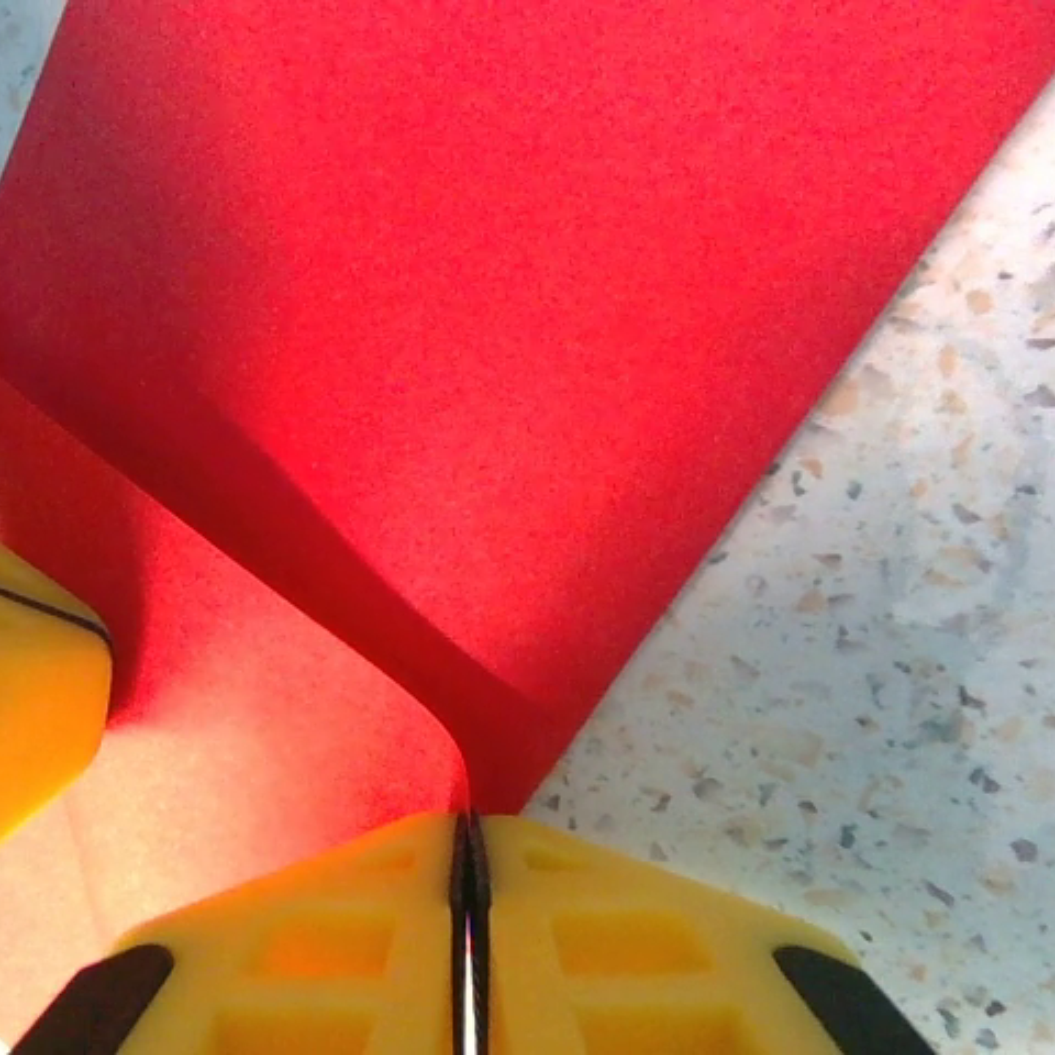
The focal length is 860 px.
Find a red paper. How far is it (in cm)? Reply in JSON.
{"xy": [381, 339], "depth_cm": 9.3}
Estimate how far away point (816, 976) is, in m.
0.058
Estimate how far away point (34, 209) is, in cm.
10.4
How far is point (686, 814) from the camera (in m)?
0.093
